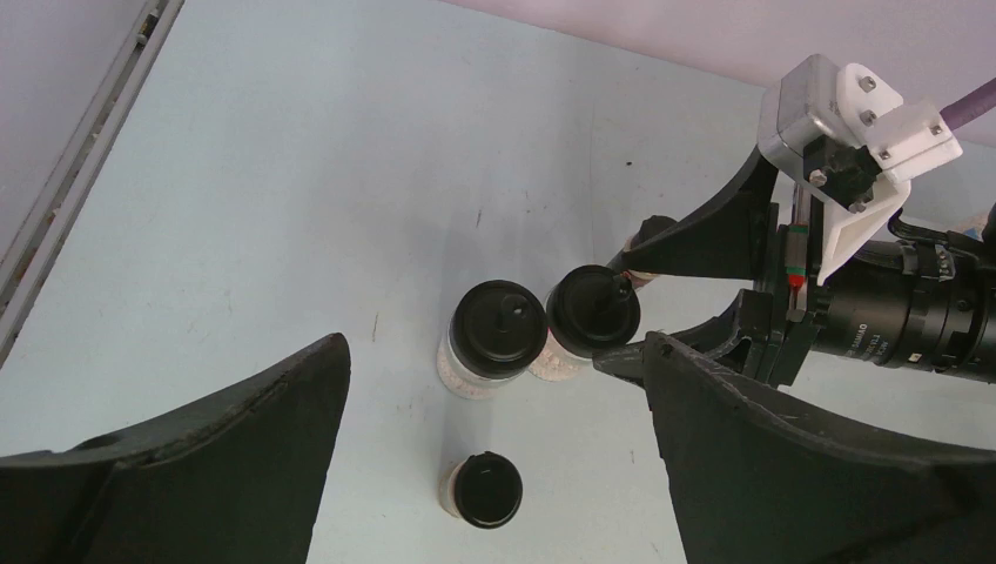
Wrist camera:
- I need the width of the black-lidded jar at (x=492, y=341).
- Around 2.3 inches.
